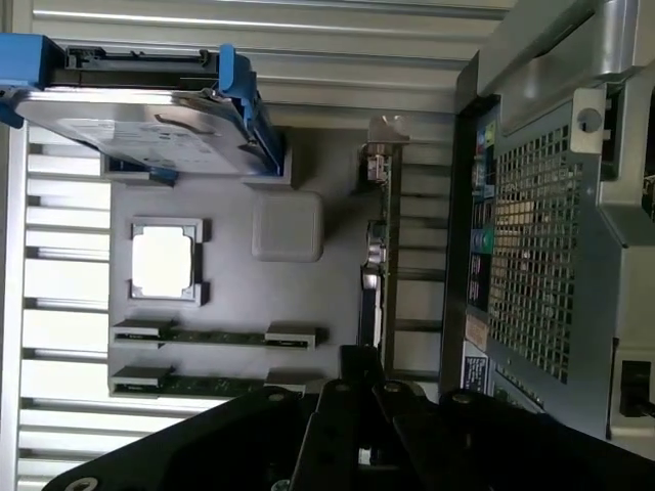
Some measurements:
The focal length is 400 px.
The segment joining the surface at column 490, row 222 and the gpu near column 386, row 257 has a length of 82 millimeters.
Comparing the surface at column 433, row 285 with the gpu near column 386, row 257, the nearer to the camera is the gpu near column 386, row 257.
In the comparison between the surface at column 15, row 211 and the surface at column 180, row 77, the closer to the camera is the surface at column 180, row 77.
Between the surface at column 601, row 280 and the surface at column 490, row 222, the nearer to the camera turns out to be the surface at column 601, row 280.
